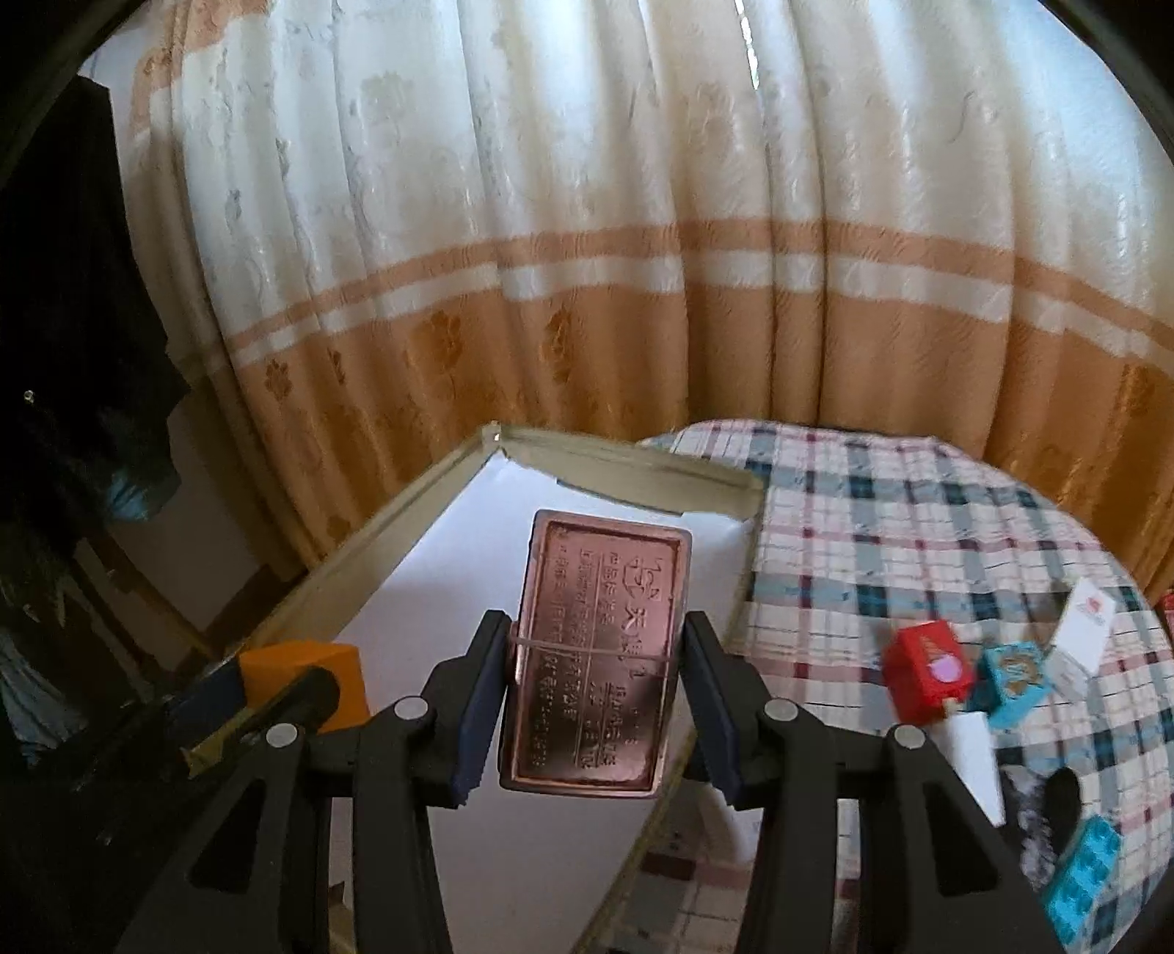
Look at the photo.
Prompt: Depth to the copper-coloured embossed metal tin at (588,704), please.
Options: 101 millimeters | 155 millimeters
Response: 101 millimeters

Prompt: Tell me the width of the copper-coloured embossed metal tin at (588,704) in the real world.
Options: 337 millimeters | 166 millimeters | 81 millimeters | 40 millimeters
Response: 40 millimeters

